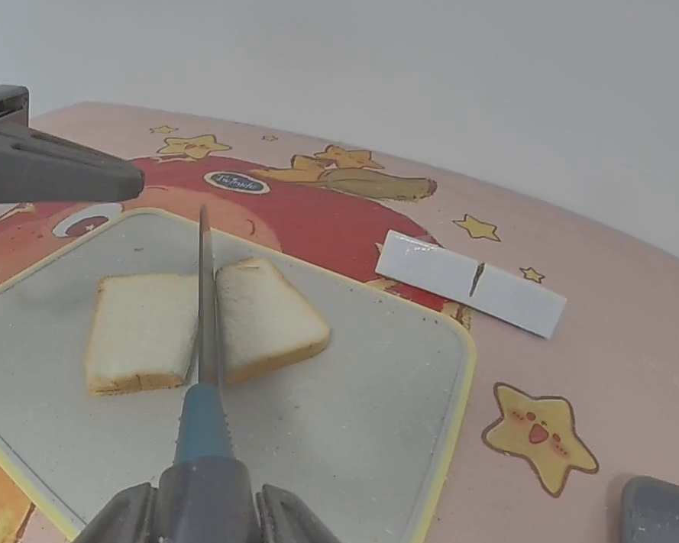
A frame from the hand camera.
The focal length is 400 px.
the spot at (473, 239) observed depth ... 13.1 inches.
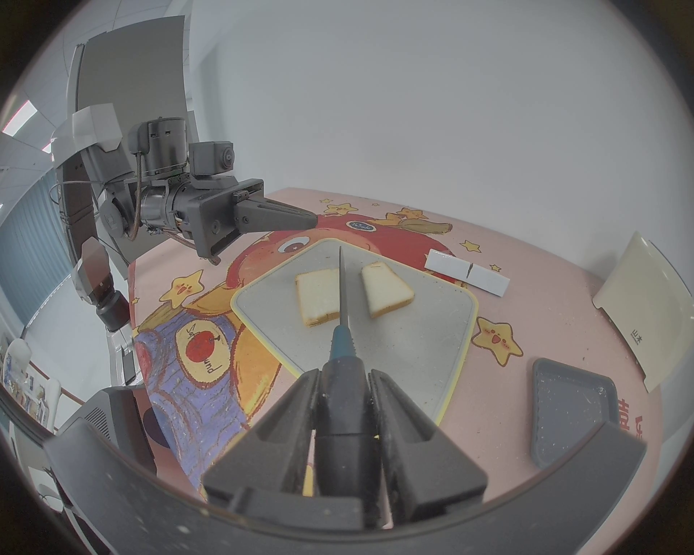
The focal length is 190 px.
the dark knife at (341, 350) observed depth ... 3.3 inches.
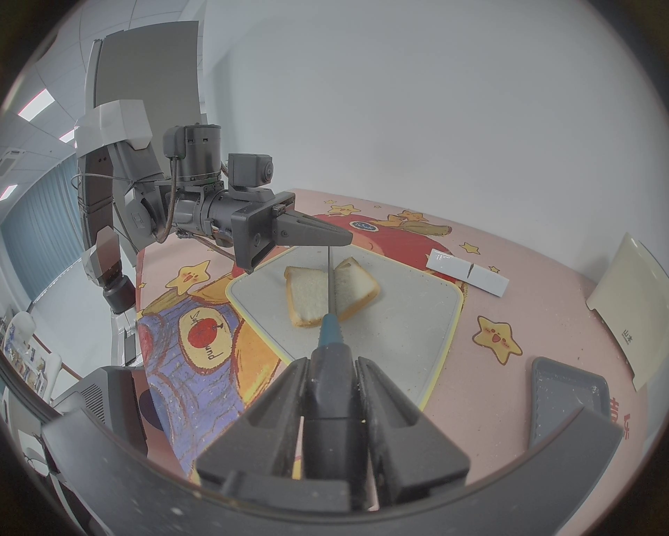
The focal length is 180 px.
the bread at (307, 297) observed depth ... 7.1 inches.
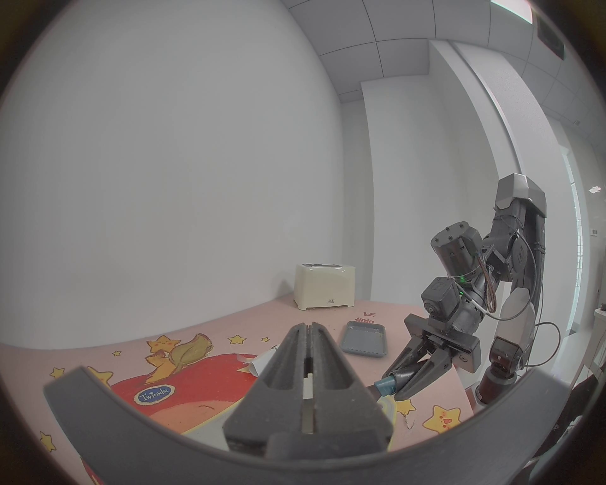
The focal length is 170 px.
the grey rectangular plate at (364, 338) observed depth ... 14.3 inches.
